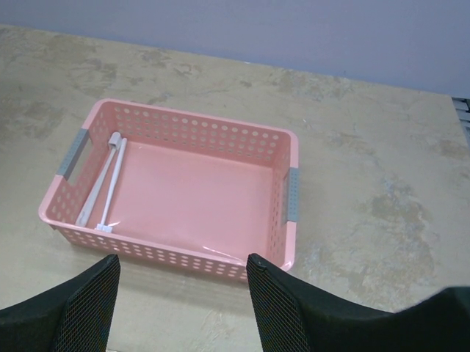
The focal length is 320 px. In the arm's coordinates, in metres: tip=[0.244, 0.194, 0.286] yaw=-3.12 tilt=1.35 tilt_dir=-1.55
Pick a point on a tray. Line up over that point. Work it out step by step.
Tray: pixel (203, 210)
Going straight down, the gripper lands at: (186, 347)
Error right in the picture ≈ 0.026 m
Error up in the picture ≈ 0.178 m
Picture right, in the arm's axes = (cos(yaw), sin(yaw)) = (cos(-3.12), sin(-3.12)) = (-1.000, -0.022)
Picture up, in the arm's axes = (-sin(yaw), cos(yaw)) = (0.022, -1.000)
Move = error right × picture right + error up × picture up = 0.026 × (-1.000, -0.022) + 0.178 × (0.022, -1.000) = (-0.022, -0.179) m
Goal = tip + move = (0.244, 0.194) + (-0.022, -0.179) = (0.222, 0.015) m
Length of the move = √((-0.022)² + (-0.179)²) = 0.180 m
Already lined up (within 0.02 m)? 0.180 ≥ 0.02, so no
